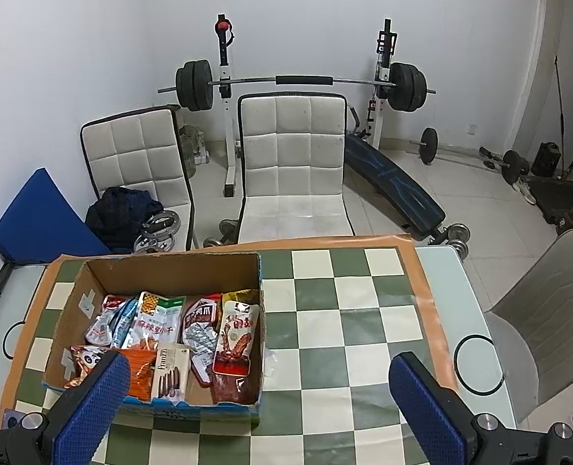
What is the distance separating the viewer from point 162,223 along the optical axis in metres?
1.126

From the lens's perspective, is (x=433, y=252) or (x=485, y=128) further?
(x=485, y=128)

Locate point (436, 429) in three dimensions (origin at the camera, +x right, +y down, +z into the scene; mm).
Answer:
(46, 56, 71)

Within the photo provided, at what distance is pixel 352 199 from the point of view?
196.6cm

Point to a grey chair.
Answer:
[566,305]

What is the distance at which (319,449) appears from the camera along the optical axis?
1.240 feet

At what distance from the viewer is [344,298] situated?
1.879ft

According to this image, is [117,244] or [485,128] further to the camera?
[485,128]

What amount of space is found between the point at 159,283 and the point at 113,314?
0.109 m

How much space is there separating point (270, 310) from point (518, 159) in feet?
8.538

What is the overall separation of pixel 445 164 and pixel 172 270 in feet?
8.123

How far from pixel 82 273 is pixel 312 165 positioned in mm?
916

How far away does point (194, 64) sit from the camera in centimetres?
155.3

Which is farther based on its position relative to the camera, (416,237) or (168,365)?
(416,237)

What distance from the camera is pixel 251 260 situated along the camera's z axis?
50.9cm

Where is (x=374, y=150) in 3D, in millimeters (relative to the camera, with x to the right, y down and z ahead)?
(589, -551, 2000)

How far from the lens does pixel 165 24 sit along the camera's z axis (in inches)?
62.49

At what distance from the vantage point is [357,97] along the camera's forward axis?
2.096 m
